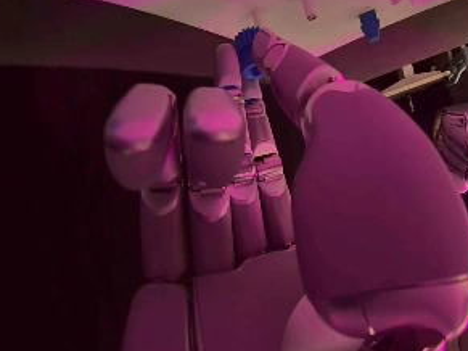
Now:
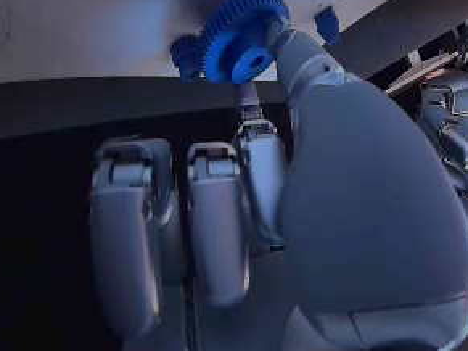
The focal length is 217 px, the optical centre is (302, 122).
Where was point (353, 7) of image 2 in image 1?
[392, 14]
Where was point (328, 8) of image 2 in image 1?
[372, 11]
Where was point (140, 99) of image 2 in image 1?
[181, 58]
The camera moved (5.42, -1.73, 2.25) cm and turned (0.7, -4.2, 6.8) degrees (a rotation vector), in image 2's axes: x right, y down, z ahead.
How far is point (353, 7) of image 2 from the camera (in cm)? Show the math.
Match in image 1: (392, 14)
Lens distortion: too large to triangulate
Depth ≈ 19.9 cm
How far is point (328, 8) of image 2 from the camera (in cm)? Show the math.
Match in image 1: (372, 11)
Lens distortion: too large to triangulate
Depth ≈ 18.1 cm
